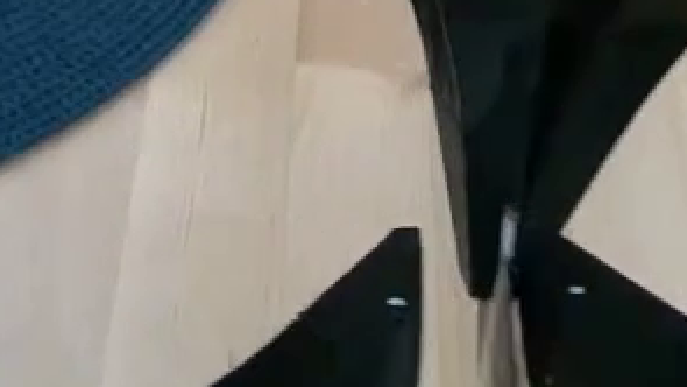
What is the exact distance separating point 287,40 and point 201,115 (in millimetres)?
43

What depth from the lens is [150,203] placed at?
237 millimetres

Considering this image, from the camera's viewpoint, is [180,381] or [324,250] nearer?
[180,381]

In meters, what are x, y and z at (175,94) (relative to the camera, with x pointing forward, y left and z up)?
(0.255, 0.055, 0.033)

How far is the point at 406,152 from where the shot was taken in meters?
0.254

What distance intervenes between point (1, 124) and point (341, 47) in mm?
114

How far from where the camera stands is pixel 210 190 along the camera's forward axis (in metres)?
0.241

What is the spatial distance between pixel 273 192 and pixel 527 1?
15.1 cm

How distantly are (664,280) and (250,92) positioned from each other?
0.151m

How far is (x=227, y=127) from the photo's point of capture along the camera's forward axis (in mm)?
252

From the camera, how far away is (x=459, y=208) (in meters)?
0.126

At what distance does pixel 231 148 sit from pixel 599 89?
0.155m

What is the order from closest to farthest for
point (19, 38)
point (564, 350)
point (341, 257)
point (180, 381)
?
point (564, 350)
point (180, 381)
point (341, 257)
point (19, 38)

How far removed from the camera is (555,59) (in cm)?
11.5

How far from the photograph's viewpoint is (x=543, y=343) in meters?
0.091

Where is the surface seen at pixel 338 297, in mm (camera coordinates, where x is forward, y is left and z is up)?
(81, 0, -11)

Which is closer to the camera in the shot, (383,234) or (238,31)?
(383,234)

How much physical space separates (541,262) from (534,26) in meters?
0.034

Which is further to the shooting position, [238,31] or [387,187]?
[238,31]

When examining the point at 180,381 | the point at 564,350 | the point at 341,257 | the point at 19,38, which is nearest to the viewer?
the point at 564,350

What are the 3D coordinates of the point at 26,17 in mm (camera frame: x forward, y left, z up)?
(261, 107, 60)

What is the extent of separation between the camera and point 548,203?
12.4 centimetres

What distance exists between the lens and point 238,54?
265 millimetres
